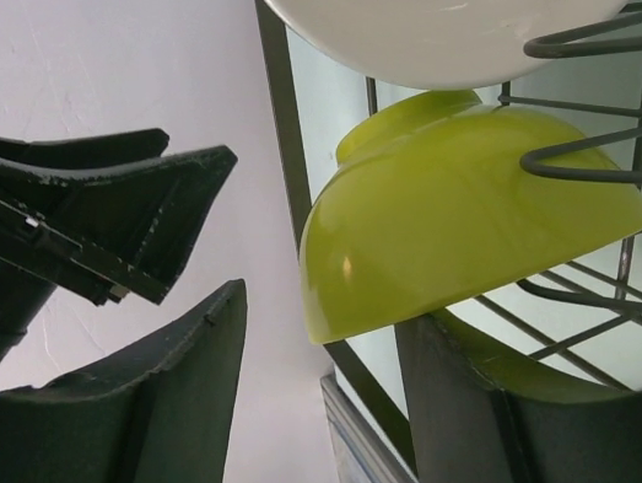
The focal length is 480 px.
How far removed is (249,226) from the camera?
623 mm

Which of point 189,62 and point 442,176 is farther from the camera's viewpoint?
point 189,62

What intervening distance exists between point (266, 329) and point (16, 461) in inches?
25.10

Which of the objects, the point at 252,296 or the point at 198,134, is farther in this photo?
the point at 252,296

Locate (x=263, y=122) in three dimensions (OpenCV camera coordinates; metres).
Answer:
(-0.071, -0.147, 0.592)

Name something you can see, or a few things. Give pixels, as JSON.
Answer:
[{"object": "white bowl", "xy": [441, 1]}]

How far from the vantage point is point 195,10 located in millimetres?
530

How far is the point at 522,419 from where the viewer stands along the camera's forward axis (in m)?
0.057

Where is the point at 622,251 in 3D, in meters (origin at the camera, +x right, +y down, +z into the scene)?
(0.123, 0.004, 0.192)

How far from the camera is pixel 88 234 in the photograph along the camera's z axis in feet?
0.690

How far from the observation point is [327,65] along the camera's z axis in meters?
0.416

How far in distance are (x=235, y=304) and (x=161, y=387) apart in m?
0.059

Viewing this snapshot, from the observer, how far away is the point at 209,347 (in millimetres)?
107

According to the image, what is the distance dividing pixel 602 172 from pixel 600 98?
9.2cm

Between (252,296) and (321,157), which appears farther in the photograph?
(252,296)

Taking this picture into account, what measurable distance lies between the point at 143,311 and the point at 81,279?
0.397 m

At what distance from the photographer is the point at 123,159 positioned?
30.1 centimetres

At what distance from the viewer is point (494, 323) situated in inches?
11.42
